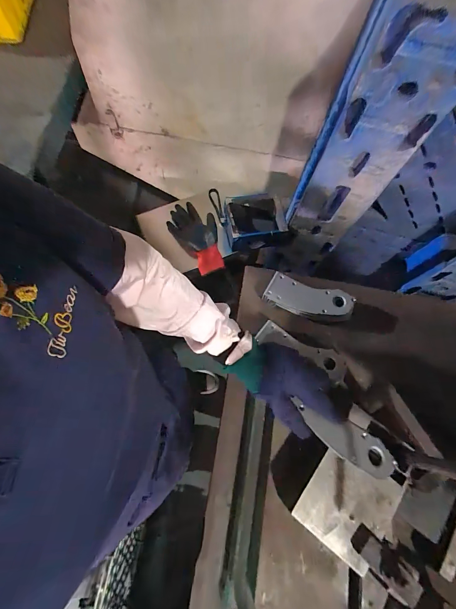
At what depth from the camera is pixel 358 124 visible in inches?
18.43

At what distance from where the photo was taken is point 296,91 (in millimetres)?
612

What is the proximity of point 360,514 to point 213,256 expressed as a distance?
60.7 centimetres

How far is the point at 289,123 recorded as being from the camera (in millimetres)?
686

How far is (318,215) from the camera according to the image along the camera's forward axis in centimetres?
70.8

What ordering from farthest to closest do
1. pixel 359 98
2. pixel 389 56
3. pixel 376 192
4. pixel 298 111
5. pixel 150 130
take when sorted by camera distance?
1. pixel 150 130
2. pixel 298 111
3. pixel 376 192
4. pixel 359 98
5. pixel 389 56

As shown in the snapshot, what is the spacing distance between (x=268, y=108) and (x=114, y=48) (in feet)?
1.182

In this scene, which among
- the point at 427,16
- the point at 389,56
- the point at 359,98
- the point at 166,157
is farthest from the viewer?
the point at 166,157

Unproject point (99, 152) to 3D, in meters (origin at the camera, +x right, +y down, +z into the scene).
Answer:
(-0.391, -0.464, 0.852)

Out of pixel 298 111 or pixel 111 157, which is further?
pixel 111 157

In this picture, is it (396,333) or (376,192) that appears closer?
(376,192)

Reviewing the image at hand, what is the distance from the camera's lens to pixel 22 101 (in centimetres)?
64.1

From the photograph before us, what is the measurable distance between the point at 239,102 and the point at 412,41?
0.379m

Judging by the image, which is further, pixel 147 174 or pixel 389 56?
pixel 147 174

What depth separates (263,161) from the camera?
2.627 ft

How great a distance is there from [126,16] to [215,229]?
1.569 ft

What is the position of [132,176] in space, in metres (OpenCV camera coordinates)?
(-0.311, -0.418, 0.921)

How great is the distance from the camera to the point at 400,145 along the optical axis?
48.8cm

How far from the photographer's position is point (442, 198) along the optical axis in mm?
715

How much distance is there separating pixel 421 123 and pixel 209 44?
39.2cm

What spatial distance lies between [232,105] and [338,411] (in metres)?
0.670

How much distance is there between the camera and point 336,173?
579 mm

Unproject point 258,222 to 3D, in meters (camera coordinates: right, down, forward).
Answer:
(0.090, -0.242, 0.849)
